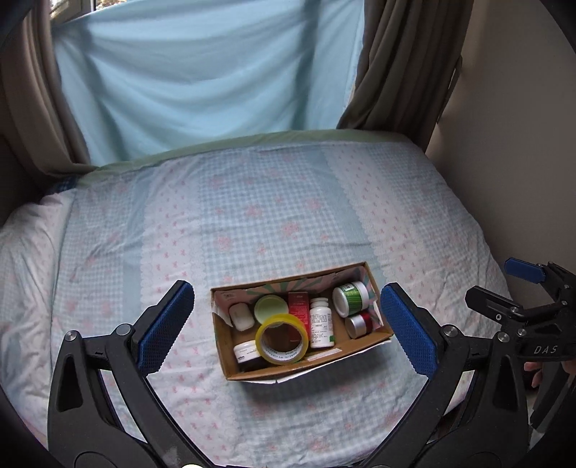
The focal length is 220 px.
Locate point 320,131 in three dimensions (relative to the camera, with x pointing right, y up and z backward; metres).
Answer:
(0.130, 0.350, -0.822)

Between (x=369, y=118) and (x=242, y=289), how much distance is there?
0.84m

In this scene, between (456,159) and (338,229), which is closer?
(338,229)

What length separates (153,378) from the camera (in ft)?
1.05

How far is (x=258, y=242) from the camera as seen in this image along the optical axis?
538 millimetres

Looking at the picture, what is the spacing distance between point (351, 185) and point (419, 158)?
41.4 centimetres

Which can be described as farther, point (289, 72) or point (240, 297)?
point (289, 72)

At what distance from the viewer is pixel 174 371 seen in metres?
0.34

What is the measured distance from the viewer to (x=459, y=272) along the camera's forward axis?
51.7 cm

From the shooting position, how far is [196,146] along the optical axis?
0.72 meters

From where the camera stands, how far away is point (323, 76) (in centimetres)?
82.8

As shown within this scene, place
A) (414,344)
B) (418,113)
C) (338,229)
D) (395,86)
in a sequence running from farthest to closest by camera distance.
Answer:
(418,113) → (395,86) → (338,229) → (414,344)

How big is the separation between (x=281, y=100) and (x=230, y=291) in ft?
2.75

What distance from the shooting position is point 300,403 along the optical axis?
0.33m

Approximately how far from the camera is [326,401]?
0.34 metres

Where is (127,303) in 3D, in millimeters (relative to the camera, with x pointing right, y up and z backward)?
(-389, -201, -407)

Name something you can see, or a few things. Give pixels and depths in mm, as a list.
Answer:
- small white jar (246, 352): 345 mm
- white case (241, 317): 417 mm
- pale green lid (270, 306): 416 mm

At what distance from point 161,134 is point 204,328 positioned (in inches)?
33.84
